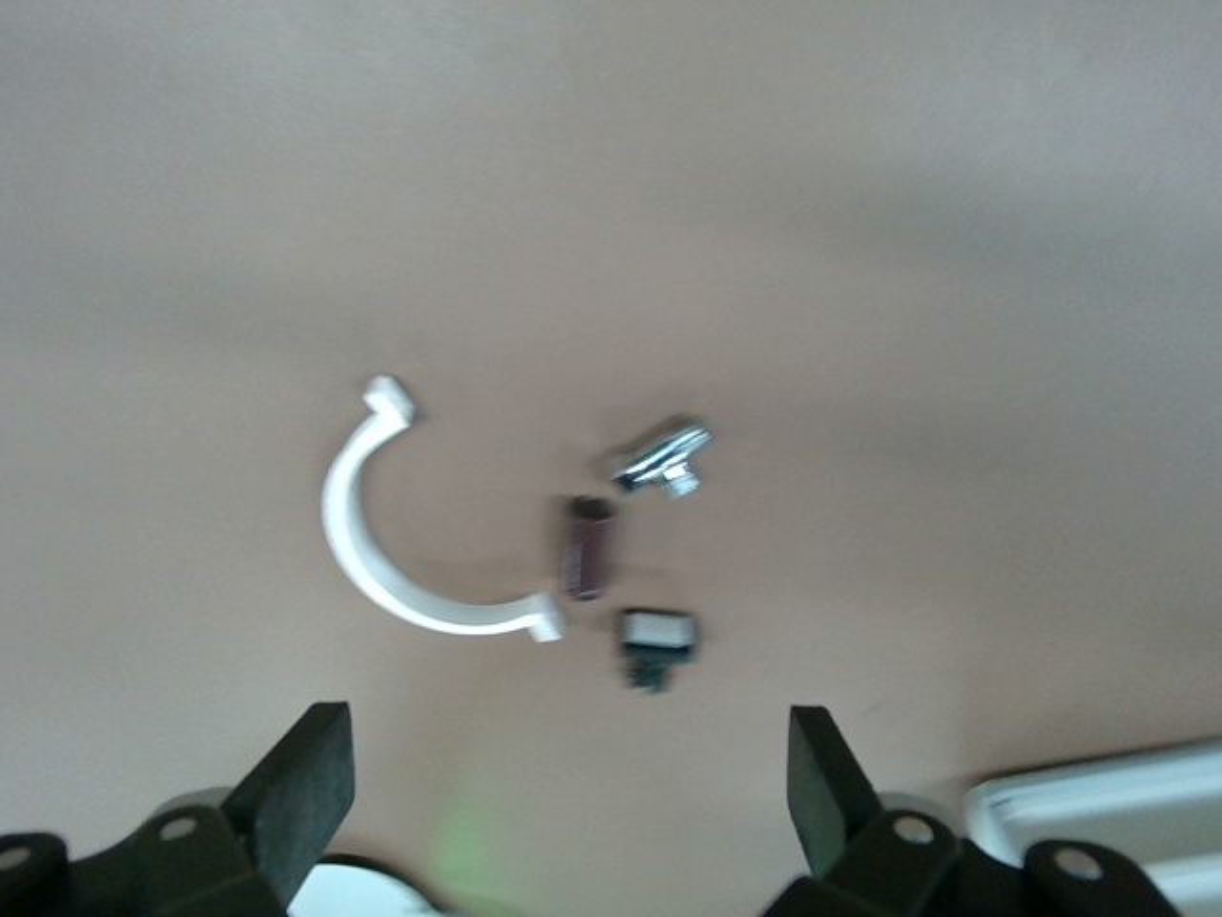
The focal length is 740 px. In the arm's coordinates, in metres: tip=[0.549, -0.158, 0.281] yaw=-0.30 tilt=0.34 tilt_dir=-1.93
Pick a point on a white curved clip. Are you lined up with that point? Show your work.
White curved clip: at (365, 562)
Spot straight below the gripper: (608, 366)
Offset right in the picture ≈ -0.158 m
Offset up in the picture ≈ -0.125 m
Picture right, in the arm's axes = (cos(yaw), sin(yaw)) = (cos(-0.30), sin(-0.30)) = (0.955, -0.296)
Picture up, in the arm's axes = (-sin(yaw), cos(yaw)) = (0.296, 0.955)
Move = offset right · picture right + offset up · picture up = -0.158 · (0.955, -0.296) + (-0.125) · (0.296, 0.955) = (-0.188, -0.073) m
Goal = tip + move = (0.549, -0.158) + (-0.188, -0.073) = (0.361, -0.231) m
Distance to move = √((-0.188)² + (-0.073)²) = 0.202 m
Lined up (within 0.02 m)? 0.202 ≥ 0.02, so no
